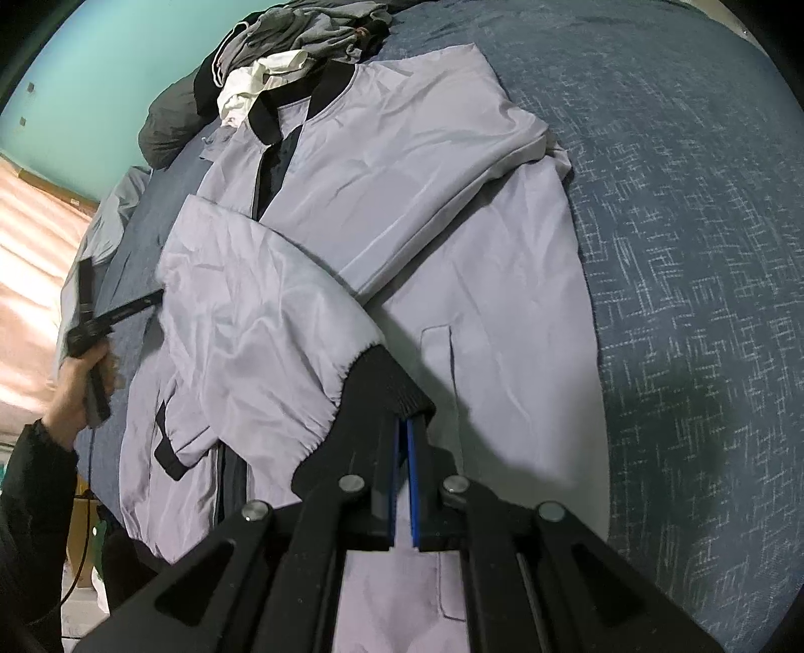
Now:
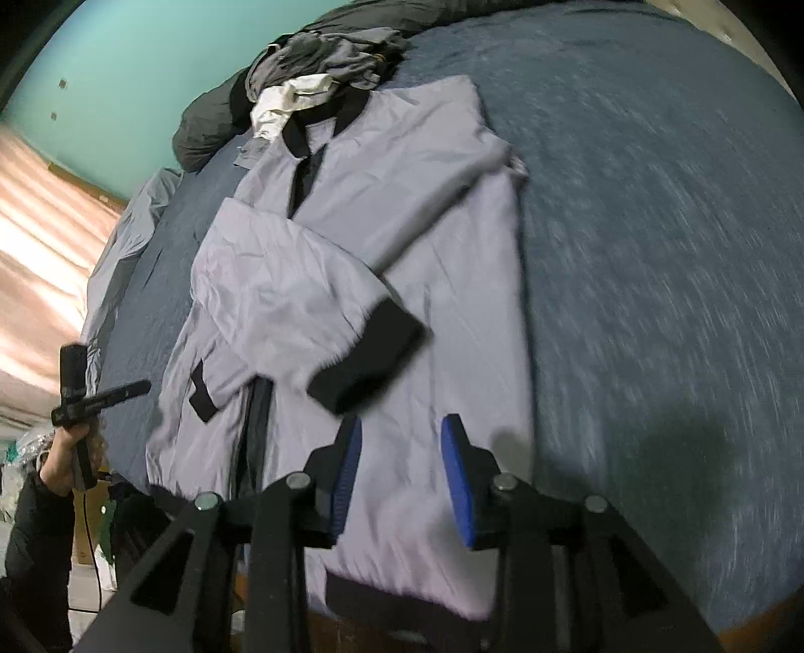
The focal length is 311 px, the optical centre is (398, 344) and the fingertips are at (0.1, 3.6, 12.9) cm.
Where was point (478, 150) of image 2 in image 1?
[506, 131]
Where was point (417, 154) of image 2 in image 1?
[422, 136]
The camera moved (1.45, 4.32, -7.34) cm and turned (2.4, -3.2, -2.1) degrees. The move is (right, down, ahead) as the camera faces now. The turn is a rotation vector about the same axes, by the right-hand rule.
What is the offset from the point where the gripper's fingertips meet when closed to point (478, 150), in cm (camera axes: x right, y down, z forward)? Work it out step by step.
In image 1: (506, 131)
Lens distortion: too large to triangulate
Estimated depth ~ 23.3 cm
Right of the camera ~ 7.2 cm
Down from the camera ~ -17.4 cm
Offset = (right, down, depth) - fingertips = (7.2, -17.4, 23.3) - (0.1, 3.6, 12.9) = (7.1, -21.0, 10.4) cm
If I closed now, would that point be between the fingertips? no
